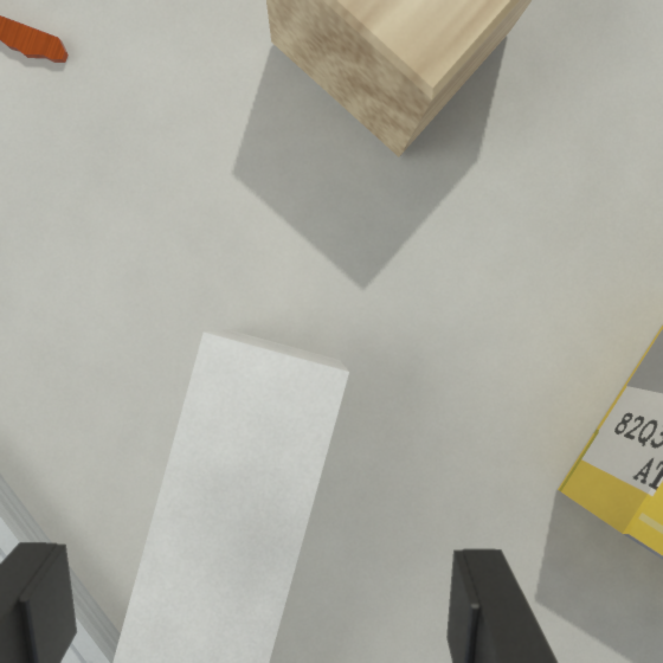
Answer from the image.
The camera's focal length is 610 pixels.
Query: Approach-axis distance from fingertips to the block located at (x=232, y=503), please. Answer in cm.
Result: 3.4 centimeters
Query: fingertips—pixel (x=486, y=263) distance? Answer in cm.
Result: 12.0 centimeters
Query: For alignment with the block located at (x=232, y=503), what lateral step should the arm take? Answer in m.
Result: left: 0.011 meters
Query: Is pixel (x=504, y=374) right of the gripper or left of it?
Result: right
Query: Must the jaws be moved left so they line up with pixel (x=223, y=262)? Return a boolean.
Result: true
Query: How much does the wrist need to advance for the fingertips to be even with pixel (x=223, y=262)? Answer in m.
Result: 0.090 meters
